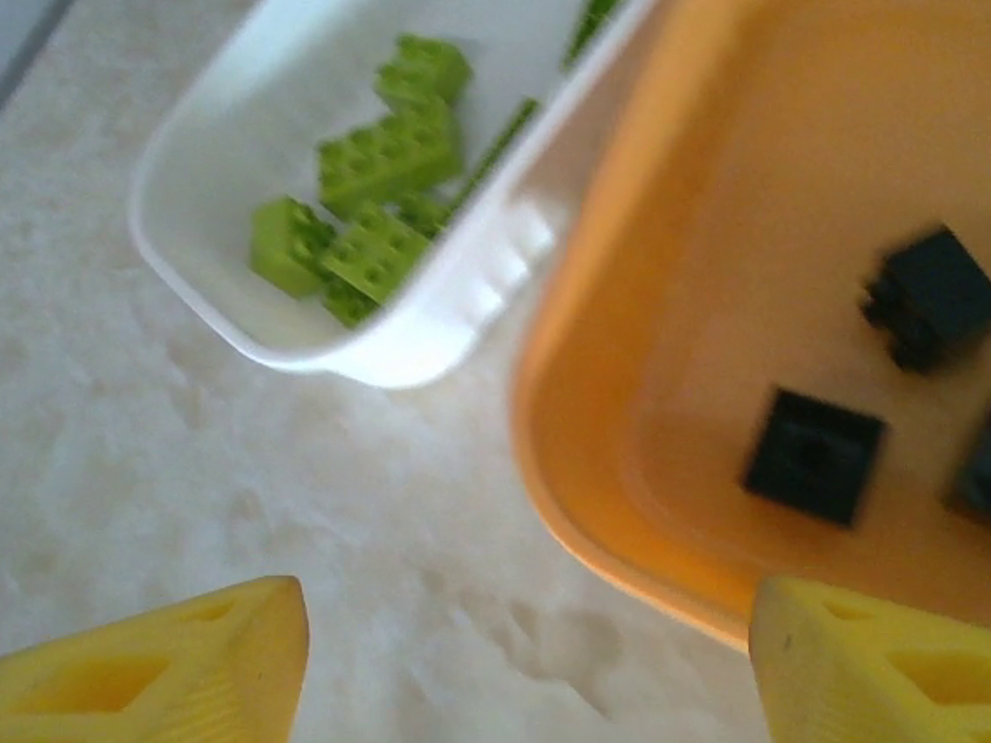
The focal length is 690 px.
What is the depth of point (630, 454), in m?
0.23
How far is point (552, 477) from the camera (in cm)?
17.9
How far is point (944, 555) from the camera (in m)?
0.19
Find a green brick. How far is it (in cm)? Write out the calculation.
Pixel: (410, 152)
Edges: (320, 190), (457, 130)
Span in the image = √((457 − 320)² + (190 − 130)²) = 150 px
Real span ≈ 6.6 cm
Depth = focal length × real span ÷ span in the image = 690 × 6.6 ÷ 150 = 30.4 cm
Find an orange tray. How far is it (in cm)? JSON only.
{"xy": [848, 88], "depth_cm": 24.5}
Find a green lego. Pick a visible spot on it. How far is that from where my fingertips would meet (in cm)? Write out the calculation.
Where the fingertips would meet: pixel (530, 611), depth ≈ 9.3 cm
Green lego: pixel (290, 236), depth ≈ 28.3 cm
Forward = object depth − fingertip depth = 28.3 − 9.3 = 19.0 cm
Right of the fingertips ≈ -9.8 cm
Down from the fingertips ≈ -8.3 cm
Straight-line distance = √(forward² + right² + down²) = √(19.0² + (-9.8)² + (-8.3)²) = 22.9 cm
